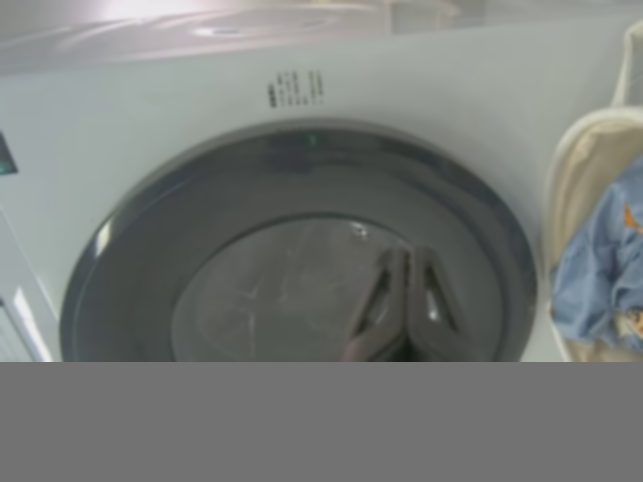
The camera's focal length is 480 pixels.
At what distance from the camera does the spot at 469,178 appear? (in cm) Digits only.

42.2

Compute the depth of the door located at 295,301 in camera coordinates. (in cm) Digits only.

55.7

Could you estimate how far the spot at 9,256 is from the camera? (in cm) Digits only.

49.1

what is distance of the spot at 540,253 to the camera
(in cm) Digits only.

50.6

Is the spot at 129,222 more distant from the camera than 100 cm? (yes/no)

No.

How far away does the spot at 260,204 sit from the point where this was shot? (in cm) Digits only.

44.3

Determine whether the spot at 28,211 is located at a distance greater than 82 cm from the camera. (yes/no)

No.

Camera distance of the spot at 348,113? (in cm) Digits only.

43.7

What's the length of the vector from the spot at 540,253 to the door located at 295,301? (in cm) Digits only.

28.1

